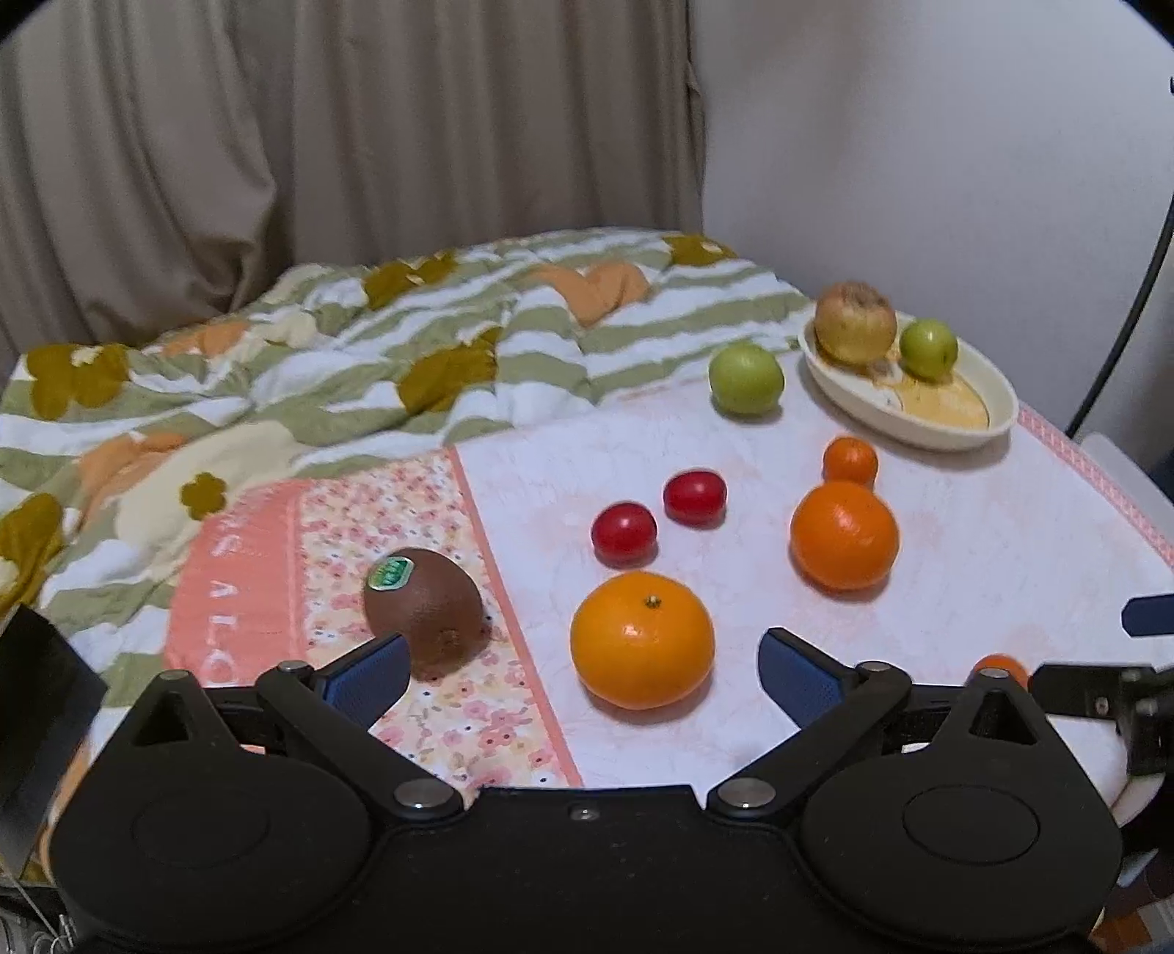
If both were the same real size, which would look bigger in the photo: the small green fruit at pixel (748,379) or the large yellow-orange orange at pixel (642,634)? the large yellow-orange orange
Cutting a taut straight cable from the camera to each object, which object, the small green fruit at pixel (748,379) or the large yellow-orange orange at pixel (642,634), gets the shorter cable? the large yellow-orange orange
